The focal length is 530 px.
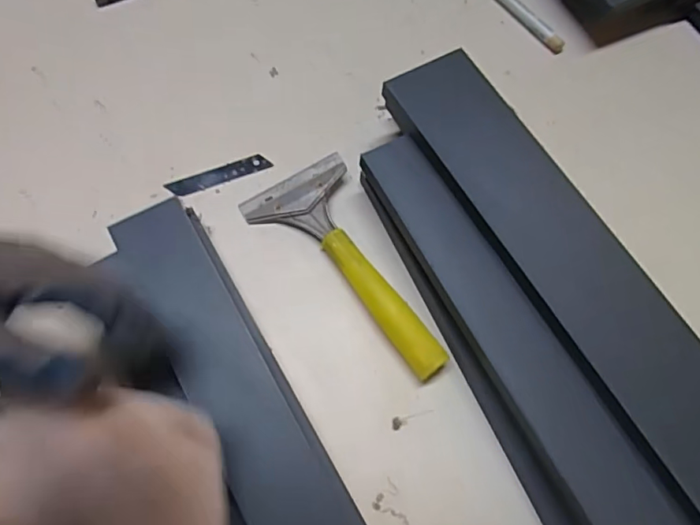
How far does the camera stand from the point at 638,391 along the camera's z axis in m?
0.38

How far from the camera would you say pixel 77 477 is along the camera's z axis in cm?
28.0

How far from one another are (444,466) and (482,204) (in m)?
0.21

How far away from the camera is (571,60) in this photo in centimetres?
54.9

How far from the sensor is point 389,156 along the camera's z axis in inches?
17.14

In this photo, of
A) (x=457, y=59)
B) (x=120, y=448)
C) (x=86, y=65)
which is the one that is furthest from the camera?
(x=86, y=65)

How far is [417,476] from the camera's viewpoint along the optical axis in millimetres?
396

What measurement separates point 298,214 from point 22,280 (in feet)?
0.77

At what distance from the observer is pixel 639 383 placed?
0.38 metres

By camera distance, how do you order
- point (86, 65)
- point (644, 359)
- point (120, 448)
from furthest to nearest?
point (86, 65) > point (644, 359) > point (120, 448)

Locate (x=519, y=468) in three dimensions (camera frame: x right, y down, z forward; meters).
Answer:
(0.129, 0.156, 0.399)

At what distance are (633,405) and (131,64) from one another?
1.786 feet

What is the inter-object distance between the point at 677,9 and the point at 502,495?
1.727 feet

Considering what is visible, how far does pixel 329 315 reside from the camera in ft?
1.41

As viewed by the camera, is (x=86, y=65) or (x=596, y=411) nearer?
(x=596, y=411)

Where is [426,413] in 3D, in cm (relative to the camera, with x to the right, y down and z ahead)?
(6.0, 11.9, 41.2)

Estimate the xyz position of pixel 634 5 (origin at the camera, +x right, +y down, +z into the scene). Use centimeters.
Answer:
(29.0, -26.2, 53.7)

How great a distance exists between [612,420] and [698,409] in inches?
2.17

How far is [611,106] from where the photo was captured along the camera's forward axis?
523 mm

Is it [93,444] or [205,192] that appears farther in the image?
[205,192]

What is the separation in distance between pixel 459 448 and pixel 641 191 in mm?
295

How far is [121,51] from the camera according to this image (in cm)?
53.4
